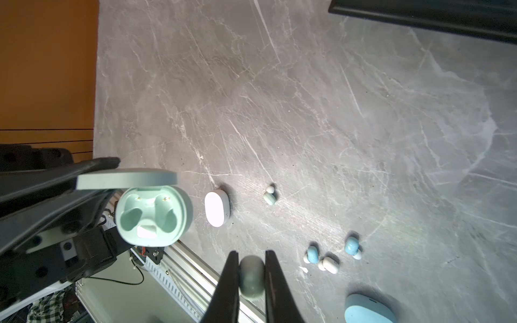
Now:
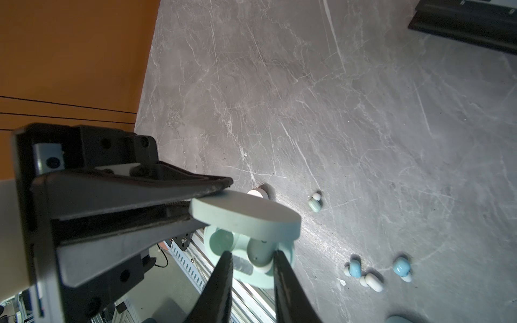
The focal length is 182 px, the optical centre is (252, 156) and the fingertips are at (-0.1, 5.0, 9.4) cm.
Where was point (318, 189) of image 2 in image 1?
[271, 182]
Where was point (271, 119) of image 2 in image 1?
[220, 118]
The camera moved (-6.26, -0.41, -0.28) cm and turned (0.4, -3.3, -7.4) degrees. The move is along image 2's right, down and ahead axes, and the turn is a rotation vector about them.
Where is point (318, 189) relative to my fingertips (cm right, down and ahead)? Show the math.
Match in image 1: (271, 182)
Lens distortion: small
Corrected for the turn = (271, 182) rotated by (-0.4, 3.3, 7.4) degrees = (278, 186)
Shift in x = 278 - 318 = -40 px
Pixels from centre = 278 - 252 = 26 px
Depth = (focal length × move right - pixels from centre × move ahead) / shift = (182 × (-6.26) - 26 × (-0.28)) / (-40) = (-1139.32 - (-7.28)) / (-40) = -1132.04 / (-40) = 28.3 cm
Right of the camera ≈ 10.2 cm
Down from the camera ≈ 4.9 cm
Offset = (right, down, depth) - fingertips = (10.2, 4.9, 28.3) - (-0.1, 5.0, 9.4) = (10.3, -0.1, 18.9) cm
Is that point where the fingertips would close? no
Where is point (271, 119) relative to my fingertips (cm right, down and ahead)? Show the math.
Match in image 1: (220, 118)
Lens distortion: small
Corrected for the turn = (220, 118) rotated by (-0.4, 3.3, 7.4) degrees = (236, 117)
Shift in x = 236 - 271 = -35 px
Pixels from centre = 236 - 252 = -16 px
Depth = (focal length × move right - pixels from centre × move ahead) / shift = (182 × (-6.26) - (-16) × (-0.28)) / (-35) = (-1139.32 - 4.48) / (-35) = -1143.8 / (-35) = 32.7 cm
Right of the camera ≈ 3.3 cm
Down from the camera ≈ -6.1 cm
Offset = (right, down, depth) - fingertips = (3.3, -6.1, 32.7) - (-0.1, 5.0, 9.4) = (3.4, -11.1, 23.3) cm
Is that point where the fingertips would close? no
